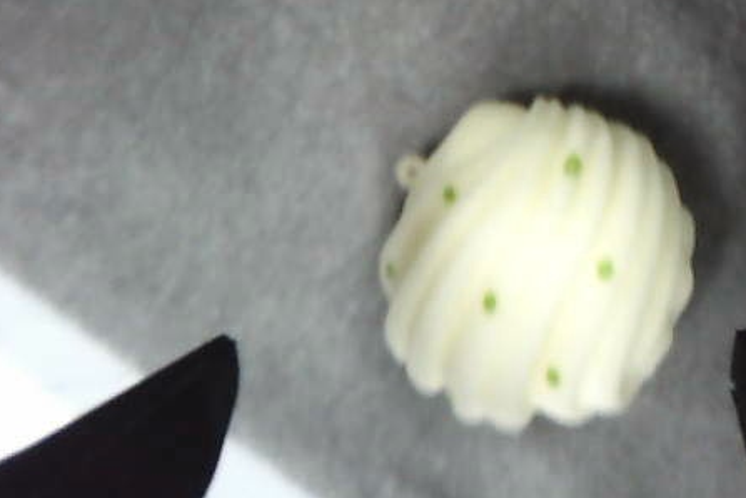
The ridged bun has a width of 2.2in.
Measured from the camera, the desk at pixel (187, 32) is 5.9in away.
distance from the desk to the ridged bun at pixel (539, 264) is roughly 3.4in
